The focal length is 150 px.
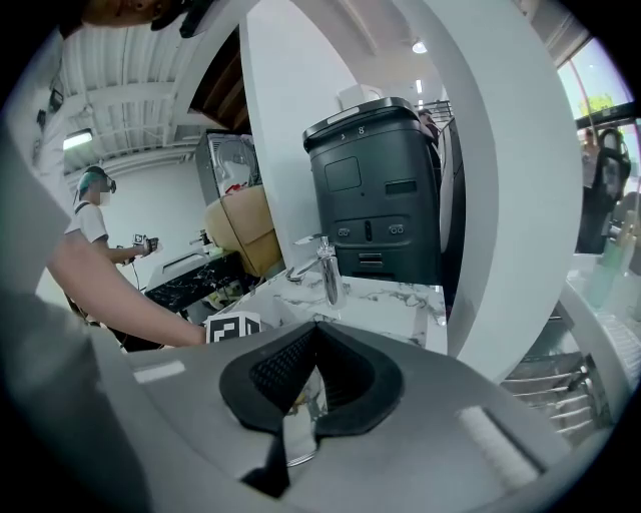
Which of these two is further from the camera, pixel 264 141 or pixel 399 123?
pixel 264 141

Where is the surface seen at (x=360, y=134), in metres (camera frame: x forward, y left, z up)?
(0.489, -0.157, 0.445)

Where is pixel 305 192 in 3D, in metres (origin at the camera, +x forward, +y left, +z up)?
(0.897, 0.082, 0.355)

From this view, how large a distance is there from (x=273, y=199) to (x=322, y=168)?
302 millimetres

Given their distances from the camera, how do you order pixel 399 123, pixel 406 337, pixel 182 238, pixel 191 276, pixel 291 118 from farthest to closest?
pixel 182 238, pixel 291 118, pixel 191 276, pixel 399 123, pixel 406 337

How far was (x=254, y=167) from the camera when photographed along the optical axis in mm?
1507

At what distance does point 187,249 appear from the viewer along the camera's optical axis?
7.986 feet

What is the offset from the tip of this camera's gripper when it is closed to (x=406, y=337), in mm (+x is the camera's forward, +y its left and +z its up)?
(116, -159, -99)

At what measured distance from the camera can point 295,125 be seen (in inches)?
31.04

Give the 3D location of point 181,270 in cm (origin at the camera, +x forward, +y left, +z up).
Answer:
(62.3, 71.5, -10.2)

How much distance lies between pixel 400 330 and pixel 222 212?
81.8 cm

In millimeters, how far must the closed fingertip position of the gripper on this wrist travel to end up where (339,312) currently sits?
239

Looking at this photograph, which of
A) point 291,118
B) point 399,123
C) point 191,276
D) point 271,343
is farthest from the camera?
point 291,118

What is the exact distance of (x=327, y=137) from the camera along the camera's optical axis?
55.9cm

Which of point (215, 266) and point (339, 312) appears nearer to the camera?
point (339, 312)

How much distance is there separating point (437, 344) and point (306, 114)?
1321 mm

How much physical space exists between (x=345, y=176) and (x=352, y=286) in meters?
0.453

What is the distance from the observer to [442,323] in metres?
0.181

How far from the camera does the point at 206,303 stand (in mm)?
1182

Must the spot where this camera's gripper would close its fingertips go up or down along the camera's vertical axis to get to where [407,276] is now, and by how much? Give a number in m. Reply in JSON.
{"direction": "down", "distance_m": 0.058}

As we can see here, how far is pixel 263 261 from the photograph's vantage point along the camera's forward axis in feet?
2.750

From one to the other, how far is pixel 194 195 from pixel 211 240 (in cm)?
251.0

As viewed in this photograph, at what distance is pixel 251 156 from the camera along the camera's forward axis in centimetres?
146.8

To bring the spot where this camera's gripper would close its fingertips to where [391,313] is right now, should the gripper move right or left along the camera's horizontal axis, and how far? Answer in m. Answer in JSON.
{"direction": "right", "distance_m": 0.156}

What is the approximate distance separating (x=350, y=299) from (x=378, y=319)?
0.093 metres

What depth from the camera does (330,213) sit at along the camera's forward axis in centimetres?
69.2
